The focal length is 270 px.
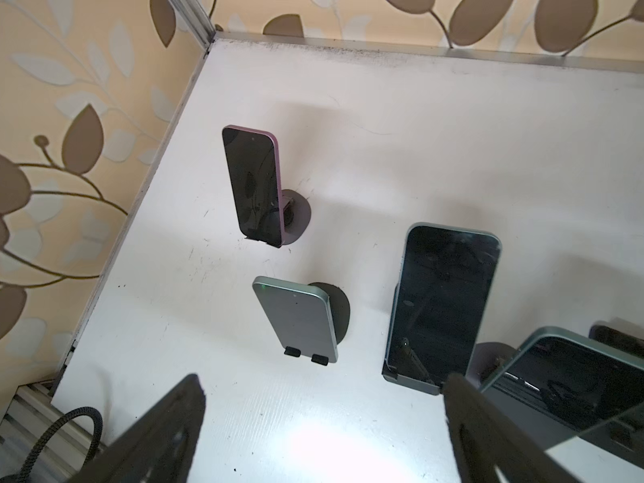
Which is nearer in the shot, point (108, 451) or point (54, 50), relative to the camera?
point (108, 451)

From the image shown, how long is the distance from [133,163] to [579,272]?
75.3 cm

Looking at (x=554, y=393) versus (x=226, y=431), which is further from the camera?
(x=226, y=431)

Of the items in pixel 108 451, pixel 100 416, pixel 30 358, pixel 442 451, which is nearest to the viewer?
pixel 108 451

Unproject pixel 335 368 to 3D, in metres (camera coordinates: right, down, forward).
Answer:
(0.019, 0.157, 0.364)

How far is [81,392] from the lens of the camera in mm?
450

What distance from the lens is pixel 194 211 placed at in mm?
477

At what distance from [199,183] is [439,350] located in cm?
45.0

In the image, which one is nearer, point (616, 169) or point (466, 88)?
point (616, 169)

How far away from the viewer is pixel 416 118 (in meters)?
0.42

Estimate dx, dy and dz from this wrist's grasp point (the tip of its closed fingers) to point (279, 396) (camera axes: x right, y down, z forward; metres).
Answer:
(-0.057, 0.148, 0.277)

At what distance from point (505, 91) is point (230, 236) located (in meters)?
0.47

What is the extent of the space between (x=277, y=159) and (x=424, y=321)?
0.22 metres

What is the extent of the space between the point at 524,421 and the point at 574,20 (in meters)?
0.47

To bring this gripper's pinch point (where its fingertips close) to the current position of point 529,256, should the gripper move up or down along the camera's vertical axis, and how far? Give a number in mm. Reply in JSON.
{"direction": "up", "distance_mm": 30}

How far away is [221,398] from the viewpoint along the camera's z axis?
391 mm

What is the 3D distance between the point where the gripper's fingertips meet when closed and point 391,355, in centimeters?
19.4

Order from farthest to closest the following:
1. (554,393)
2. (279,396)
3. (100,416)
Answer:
(100,416), (279,396), (554,393)

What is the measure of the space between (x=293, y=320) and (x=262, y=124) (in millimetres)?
354

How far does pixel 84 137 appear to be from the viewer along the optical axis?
18.22 inches

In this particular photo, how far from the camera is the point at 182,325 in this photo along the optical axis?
1.418 feet

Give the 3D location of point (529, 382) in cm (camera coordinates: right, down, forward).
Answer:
(16.1, 10.2, 21.1)

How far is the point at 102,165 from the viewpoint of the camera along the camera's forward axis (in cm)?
50.1

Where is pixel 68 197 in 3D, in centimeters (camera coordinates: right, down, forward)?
(-43.5, -7.1, 46.6)

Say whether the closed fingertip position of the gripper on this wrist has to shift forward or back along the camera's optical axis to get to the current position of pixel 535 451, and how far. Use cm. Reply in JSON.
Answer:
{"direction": "back", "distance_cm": 3.4}

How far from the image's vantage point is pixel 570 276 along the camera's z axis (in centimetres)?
32.4

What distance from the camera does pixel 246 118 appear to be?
1.632 ft
